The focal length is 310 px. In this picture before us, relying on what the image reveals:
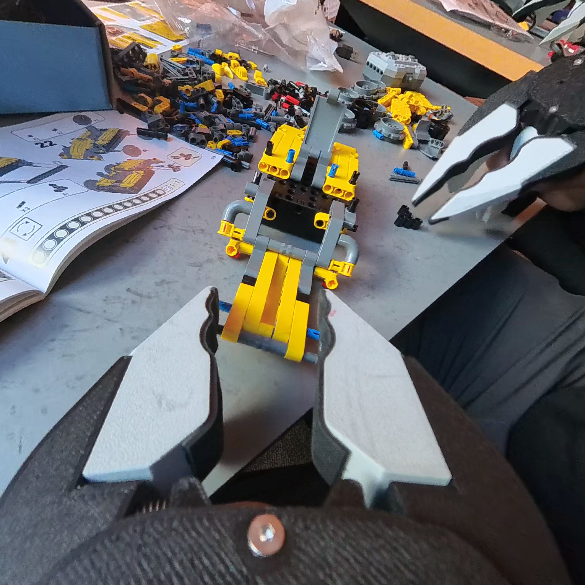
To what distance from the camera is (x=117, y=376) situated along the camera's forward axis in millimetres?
80

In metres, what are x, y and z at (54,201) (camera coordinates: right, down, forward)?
(-0.134, -0.050, 0.167)

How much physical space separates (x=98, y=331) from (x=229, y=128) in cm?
23.7

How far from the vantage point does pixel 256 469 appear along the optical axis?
0.457ft

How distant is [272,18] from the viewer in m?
0.46

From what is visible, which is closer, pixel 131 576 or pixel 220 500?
pixel 131 576

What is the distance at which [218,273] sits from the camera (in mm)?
190

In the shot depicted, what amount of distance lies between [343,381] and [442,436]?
0.03 metres

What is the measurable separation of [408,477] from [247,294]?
0.12 metres

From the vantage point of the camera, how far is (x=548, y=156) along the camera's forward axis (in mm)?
259

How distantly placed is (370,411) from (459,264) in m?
0.24

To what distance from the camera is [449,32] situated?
623 millimetres

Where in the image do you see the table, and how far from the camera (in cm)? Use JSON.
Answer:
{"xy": [101, 350], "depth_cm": 13.7}

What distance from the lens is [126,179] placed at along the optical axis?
0.708ft

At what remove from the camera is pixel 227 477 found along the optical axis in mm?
119

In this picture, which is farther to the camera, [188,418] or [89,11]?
[89,11]

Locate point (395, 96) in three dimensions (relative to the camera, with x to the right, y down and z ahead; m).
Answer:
(0.144, -0.278, 0.491)

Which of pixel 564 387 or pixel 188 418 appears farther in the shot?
pixel 564 387
